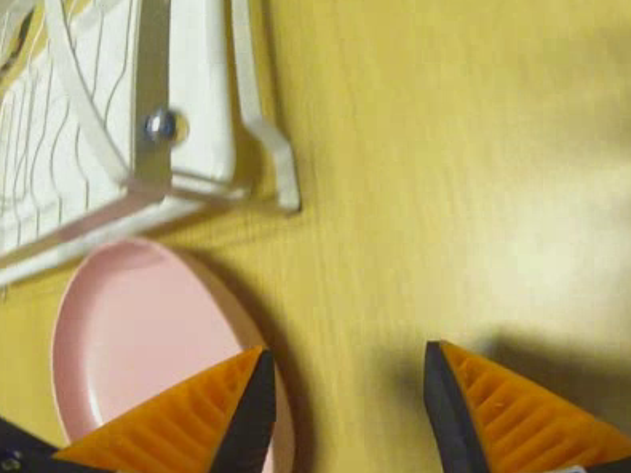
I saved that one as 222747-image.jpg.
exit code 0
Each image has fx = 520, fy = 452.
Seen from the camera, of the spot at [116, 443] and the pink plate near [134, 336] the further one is the pink plate near [134, 336].
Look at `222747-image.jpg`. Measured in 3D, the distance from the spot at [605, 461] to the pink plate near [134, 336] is 10.6 in.
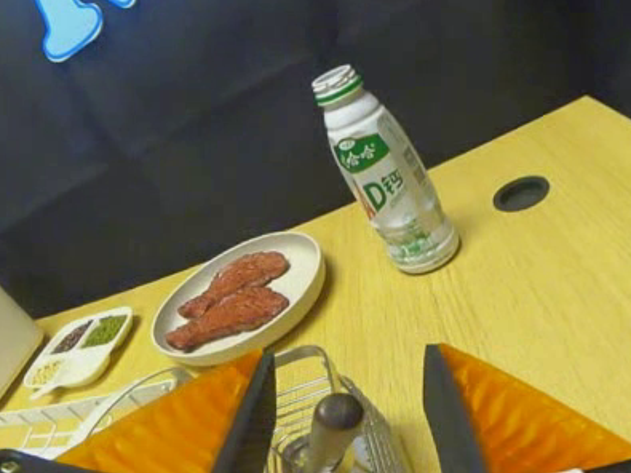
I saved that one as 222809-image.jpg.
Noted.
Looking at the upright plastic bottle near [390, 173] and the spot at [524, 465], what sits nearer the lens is the spot at [524, 465].
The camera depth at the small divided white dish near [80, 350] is 22.9 in.
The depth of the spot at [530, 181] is 17.8 in.
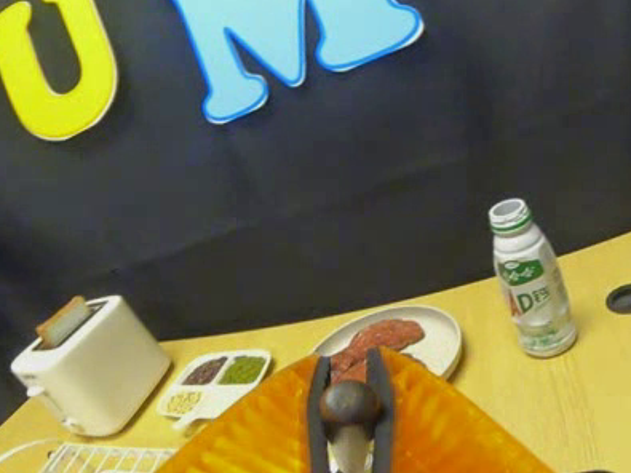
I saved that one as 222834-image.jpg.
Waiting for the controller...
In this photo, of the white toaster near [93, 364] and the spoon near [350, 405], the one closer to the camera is the spoon.
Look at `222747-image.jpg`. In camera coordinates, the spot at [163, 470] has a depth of 3.6 in.
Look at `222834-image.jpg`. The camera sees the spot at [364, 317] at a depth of 27.2 in.
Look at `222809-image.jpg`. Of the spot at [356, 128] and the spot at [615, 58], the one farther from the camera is the spot at [615, 58].
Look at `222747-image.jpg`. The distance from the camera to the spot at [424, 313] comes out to 8.0 in.
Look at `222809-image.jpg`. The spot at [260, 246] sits 23.5 in from the camera.
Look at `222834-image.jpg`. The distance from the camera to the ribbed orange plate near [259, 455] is 3.8 in.
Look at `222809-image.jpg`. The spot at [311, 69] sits 23.2 in from the camera.
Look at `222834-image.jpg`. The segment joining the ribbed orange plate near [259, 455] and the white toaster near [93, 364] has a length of 26.3 in.
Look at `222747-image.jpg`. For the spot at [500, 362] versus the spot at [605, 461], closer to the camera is the spot at [605, 461].
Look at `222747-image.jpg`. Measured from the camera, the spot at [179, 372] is 10.8 in away.
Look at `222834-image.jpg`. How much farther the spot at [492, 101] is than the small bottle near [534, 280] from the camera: 7.0 in.
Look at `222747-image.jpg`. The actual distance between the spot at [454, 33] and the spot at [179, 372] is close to 9.4 in.
